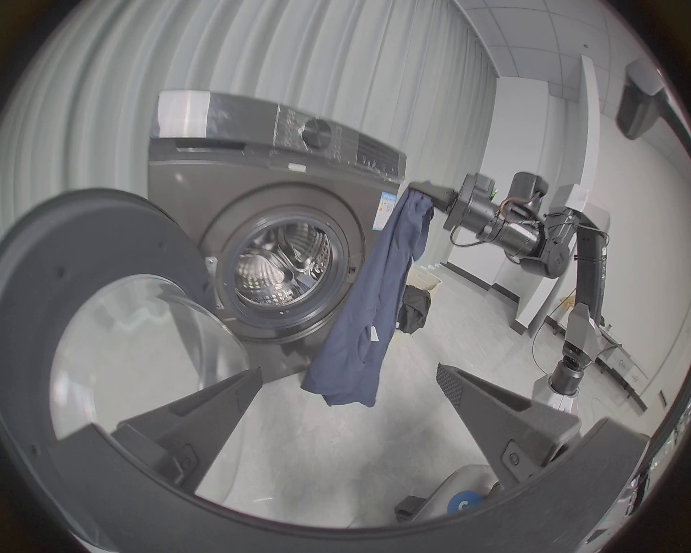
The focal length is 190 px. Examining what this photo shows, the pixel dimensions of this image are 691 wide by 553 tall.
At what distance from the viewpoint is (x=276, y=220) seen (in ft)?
1.233

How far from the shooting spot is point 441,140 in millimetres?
1236

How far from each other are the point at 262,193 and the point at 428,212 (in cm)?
30.9

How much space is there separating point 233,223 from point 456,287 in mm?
2226

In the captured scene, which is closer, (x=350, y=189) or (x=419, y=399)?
(x=350, y=189)

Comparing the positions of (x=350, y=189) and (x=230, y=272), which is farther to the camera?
(x=350, y=189)

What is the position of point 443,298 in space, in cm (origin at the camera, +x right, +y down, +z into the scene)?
(91.8, 21.2, 162.0)

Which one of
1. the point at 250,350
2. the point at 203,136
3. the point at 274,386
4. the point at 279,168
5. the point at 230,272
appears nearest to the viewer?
the point at 203,136

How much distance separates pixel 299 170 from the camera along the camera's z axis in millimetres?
343

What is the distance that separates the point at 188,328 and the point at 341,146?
0.443 m

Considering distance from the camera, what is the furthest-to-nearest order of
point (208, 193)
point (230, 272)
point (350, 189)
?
1. point (350, 189)
2. point (230, 272)
3. point (208, 193)

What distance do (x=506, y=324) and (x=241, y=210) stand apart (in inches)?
85.90

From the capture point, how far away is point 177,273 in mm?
199

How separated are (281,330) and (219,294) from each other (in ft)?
0.732

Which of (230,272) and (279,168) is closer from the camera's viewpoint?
(279,168)

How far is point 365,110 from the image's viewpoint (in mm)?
812

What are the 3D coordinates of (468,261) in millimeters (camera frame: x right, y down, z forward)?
(1633, -194, 2190)

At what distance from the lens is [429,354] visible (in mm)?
955

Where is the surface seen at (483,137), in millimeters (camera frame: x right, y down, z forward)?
(1605, -1605, 1531)

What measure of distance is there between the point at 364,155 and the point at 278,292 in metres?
0.515

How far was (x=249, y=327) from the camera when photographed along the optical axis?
46.9cm

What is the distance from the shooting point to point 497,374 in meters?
0.874

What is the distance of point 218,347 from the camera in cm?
27.5
